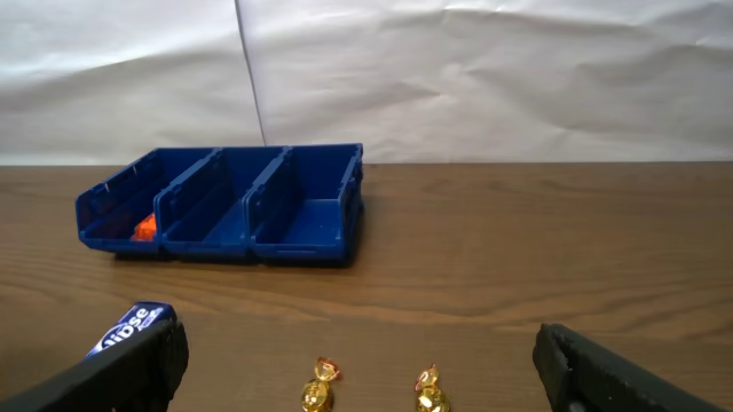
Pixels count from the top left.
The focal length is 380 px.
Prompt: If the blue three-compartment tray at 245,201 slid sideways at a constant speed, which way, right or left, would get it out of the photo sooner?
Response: Left.

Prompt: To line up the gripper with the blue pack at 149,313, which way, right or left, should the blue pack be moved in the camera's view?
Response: Right.

